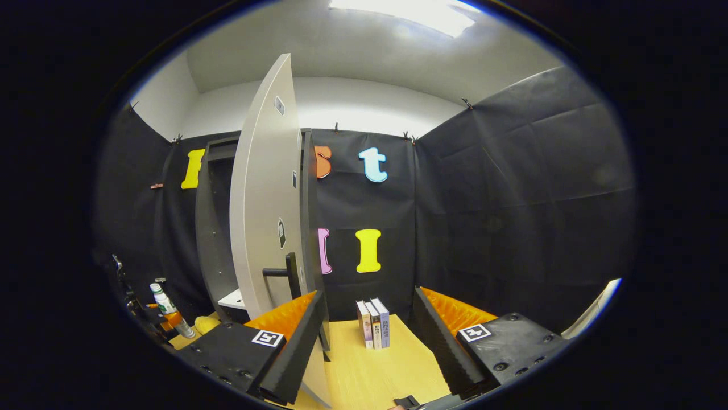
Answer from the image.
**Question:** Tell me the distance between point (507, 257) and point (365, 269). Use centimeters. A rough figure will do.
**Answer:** 81

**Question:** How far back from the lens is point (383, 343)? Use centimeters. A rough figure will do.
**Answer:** 53

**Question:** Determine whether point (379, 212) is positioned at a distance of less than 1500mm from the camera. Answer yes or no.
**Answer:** yes

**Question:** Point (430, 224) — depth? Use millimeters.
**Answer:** 1118

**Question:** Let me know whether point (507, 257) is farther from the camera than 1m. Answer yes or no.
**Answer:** no

